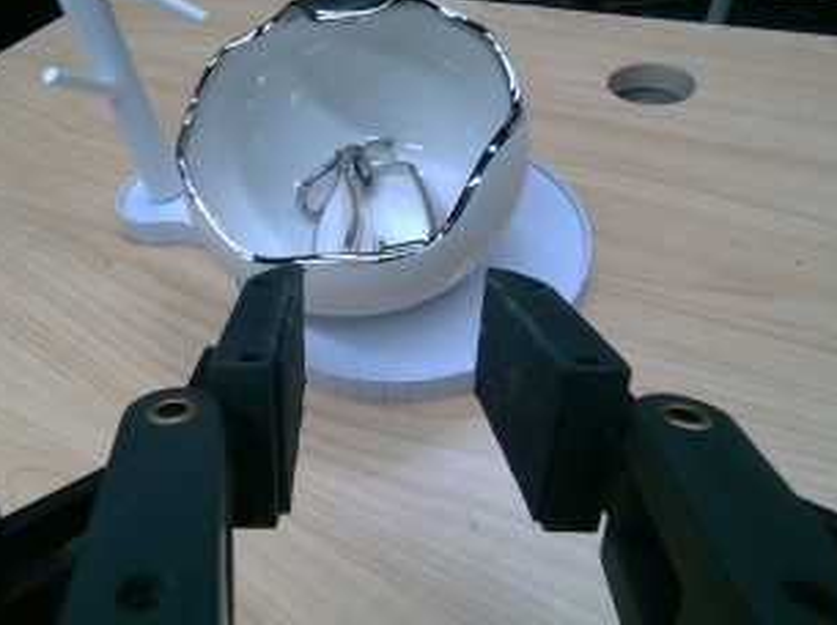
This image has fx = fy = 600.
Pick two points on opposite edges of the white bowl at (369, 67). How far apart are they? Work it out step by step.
Real size ≈ 13.5 cm
Edges: (204, 77), (506, 221)
Size in the image = √((506 − 204)² + (221 − 77)²) = 335 px
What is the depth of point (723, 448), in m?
0.066
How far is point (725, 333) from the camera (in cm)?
24.0
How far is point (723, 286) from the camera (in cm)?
25.6
